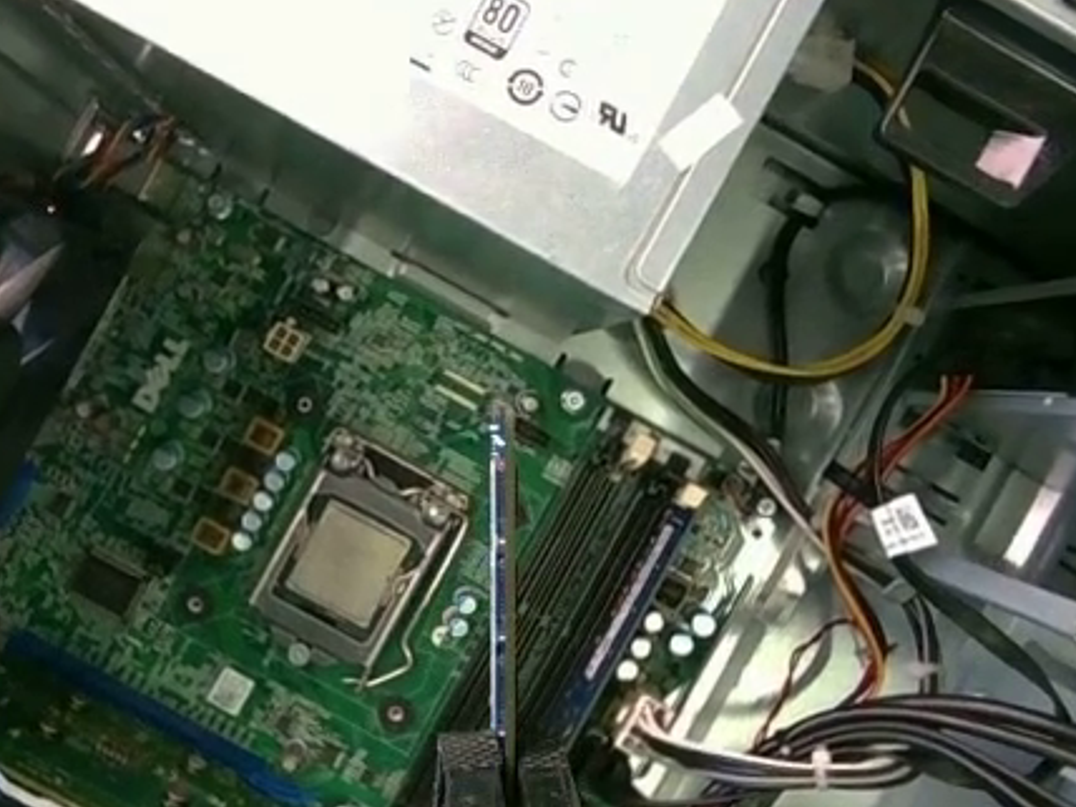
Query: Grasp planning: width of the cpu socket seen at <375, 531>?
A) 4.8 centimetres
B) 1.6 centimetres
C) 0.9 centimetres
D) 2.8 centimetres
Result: A
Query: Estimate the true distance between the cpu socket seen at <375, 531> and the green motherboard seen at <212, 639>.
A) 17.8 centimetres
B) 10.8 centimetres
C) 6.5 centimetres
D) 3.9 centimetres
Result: C
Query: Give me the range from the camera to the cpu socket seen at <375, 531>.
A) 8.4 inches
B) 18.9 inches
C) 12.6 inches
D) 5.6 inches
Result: C
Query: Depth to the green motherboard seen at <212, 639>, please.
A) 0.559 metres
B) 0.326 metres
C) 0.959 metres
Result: B
